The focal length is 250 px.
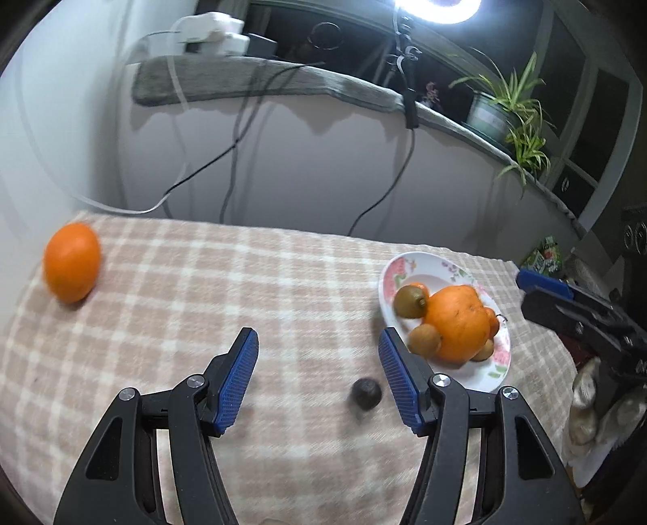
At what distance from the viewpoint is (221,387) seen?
0.071 metres

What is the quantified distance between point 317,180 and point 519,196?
536 millimetres

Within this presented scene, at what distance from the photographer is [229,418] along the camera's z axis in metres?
0.069

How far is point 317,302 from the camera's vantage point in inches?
9.15

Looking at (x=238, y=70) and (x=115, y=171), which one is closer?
(x=238, y=70)

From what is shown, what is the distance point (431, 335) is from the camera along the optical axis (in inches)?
6.83

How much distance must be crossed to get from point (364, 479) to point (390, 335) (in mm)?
118

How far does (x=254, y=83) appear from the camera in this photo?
27.2 centimetres

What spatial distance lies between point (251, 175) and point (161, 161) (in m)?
0.167

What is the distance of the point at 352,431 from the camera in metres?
0.153

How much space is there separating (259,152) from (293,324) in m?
0.292

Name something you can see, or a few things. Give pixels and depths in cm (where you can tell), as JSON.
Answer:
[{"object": "lone orange", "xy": [71, 263]}, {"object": "power strip", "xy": [210, 34]}, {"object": "green packet", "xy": [544, 257]}, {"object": "potted plant", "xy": [497, 109], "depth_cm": 36.4}, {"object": "floral white plate", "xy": [501, 366], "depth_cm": 19.2}, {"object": "small dark fruit", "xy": [366, 394], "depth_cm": 16.2}]

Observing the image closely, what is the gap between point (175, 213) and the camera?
0.413m

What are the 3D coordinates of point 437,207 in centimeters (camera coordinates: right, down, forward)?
(25.9, -13.3, 48.8)

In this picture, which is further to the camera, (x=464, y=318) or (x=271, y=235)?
(x=271, y=235)

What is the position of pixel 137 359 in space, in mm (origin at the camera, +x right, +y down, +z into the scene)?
(-138, 69, 142)

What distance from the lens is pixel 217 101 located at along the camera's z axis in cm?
28.8
